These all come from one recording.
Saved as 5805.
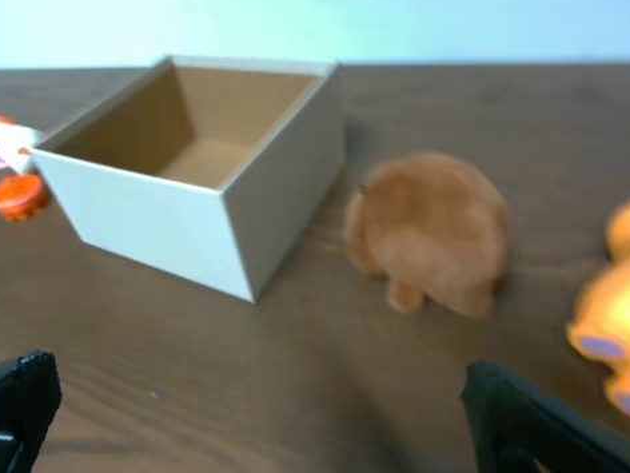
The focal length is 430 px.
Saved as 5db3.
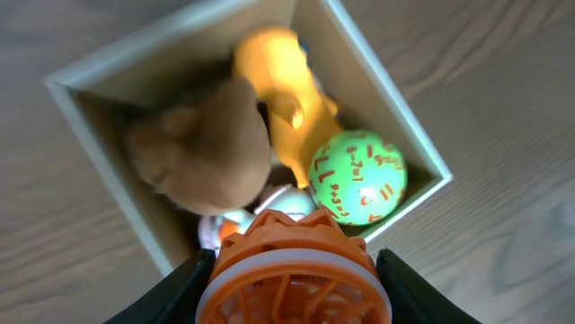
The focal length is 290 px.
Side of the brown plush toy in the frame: left.
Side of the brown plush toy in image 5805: right.
